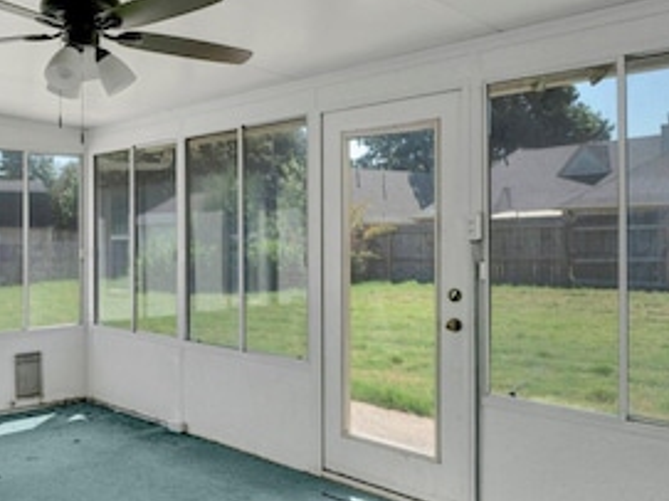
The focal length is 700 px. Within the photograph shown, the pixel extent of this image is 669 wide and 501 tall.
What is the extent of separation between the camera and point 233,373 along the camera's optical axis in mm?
4997

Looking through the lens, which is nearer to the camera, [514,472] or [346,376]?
[514,472]

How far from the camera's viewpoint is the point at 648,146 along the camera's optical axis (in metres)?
3.41

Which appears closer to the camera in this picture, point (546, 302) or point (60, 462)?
point (546, 302)

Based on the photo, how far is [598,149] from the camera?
11.6ft

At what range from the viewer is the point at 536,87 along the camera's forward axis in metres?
3.71

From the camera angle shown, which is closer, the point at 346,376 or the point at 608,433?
the point at 608,433

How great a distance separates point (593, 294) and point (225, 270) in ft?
8.25

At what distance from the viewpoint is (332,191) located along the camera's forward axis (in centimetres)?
446

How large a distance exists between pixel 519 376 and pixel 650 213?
0.98 m

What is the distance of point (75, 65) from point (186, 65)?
1437 millimetres

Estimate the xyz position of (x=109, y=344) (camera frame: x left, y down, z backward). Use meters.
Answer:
(2.00, 0.83, -5.98)

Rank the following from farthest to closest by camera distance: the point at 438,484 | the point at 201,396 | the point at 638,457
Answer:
1. the point at 201,396
2. the point at 438,484
3. the point at 638,457

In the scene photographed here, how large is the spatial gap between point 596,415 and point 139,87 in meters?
3.32

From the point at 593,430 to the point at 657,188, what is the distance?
112cm

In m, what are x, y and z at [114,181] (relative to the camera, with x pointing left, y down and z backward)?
(1.97, -0.62, -6.01)

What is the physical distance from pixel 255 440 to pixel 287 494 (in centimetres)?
80

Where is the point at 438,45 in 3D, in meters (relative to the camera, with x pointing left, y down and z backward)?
(-0.52, -1.11, -3.94)

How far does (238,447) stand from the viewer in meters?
4.94

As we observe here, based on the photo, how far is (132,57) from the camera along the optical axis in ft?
12.8

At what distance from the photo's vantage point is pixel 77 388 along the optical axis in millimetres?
6109

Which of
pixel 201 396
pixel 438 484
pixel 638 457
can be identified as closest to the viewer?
pixel 638 457

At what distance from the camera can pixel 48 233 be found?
596 centimetres
